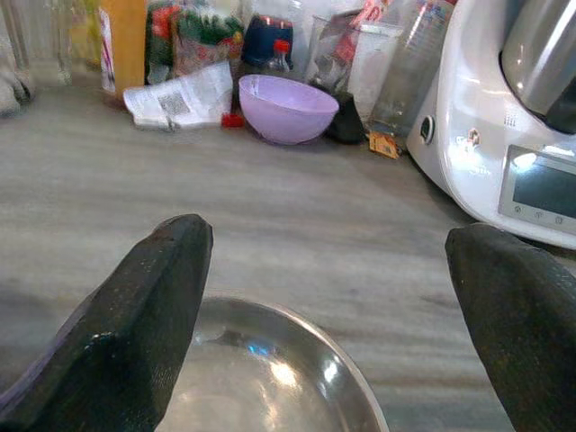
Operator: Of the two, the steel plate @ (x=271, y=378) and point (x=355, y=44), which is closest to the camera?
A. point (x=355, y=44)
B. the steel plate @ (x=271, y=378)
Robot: B.
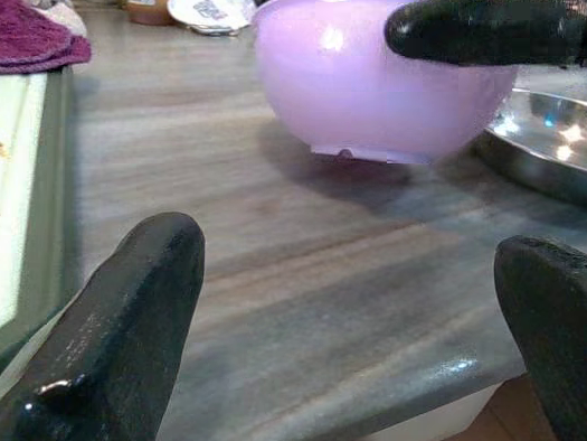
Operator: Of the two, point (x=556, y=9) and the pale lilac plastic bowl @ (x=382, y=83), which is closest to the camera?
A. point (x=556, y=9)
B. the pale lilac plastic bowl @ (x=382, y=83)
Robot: A.
